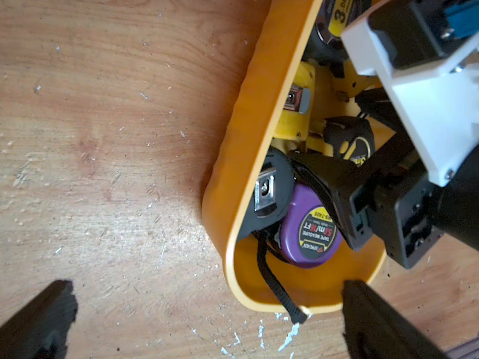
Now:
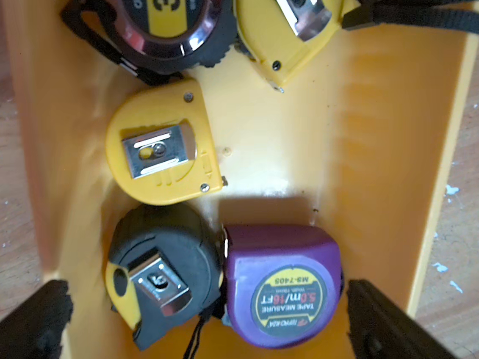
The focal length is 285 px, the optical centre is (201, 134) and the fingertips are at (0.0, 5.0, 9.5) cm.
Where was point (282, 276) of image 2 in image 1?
[319, 211]
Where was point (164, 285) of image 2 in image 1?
[265, 193]
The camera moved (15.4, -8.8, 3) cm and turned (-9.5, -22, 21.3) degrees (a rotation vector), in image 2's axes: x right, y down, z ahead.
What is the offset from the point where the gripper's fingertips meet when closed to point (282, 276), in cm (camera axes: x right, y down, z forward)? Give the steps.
In image 1: (319, 211)
Lens distortion: small
Without the rotation = (319, 211) rotated by (9.5, 22, -21.3) degrees = (493, 93)
Parallax in x = 493 - 282 = 211 px
Pixels from centre = 493 - 201 = 292 px
Depth = (focal length × move right - pixels from centre × move ahead) / parallax = (285 × 15.4 - 292 × 3) / 211 = (4389 - 876) / 211 = 3513 / 211 = 16.6 cm
Right of the camera ≈ 4.7 cm
Down from the camera ≈ 7.8 cm
From the fingertips = (right, down, depth) - fingertips = (4.7, 7.8, 16.6) - (0.0, 5.0, 9.5) = (4.7, 2.8, 7.1) cm
Would the fingertips close on that exact spot? no
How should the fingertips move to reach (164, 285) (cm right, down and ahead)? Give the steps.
In image 1: (265, 193)
Lens distortion: small
Without the rotation = (265, 193) rotated by (9.5, 22, -21.3) degrees = (406, 97)
Parallax in x = 406 - 164 = 242 px
Pixels from centre = 406 - 201 = 205 px
Depth = (focal length × move right - pixels from centre × move ahead) / parallax = (285 × 15.4 - 205 × 3) / 242 = (4389 - 615) / 242 = 3774 / 242 = 15.6 cm
Right of the camera ≈ -2.0 cm
Down from the camera ≈ 7.8 cm
From the fingertips = (right, down, depth) - fingertips = (-2.0, 7.8, 15.6) - (0.0, 5.0, 9.5) = (-2.0, 2.8, 6.1) cm
Would the fingertips close on that exact spot? no
